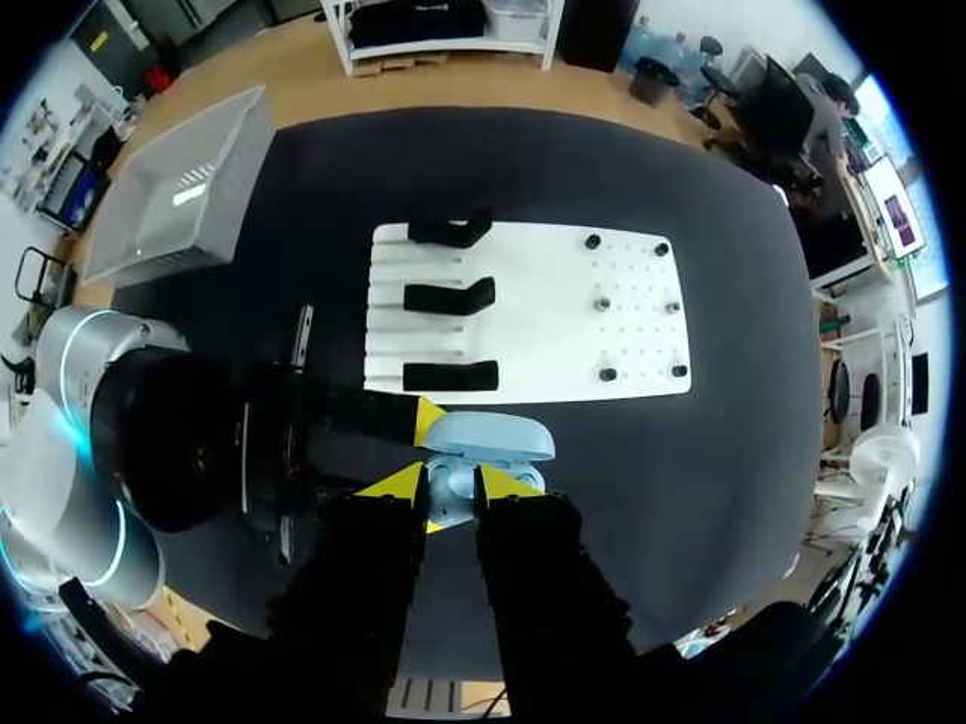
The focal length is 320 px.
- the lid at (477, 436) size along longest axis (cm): 4.5
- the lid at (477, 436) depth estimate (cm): 10.8
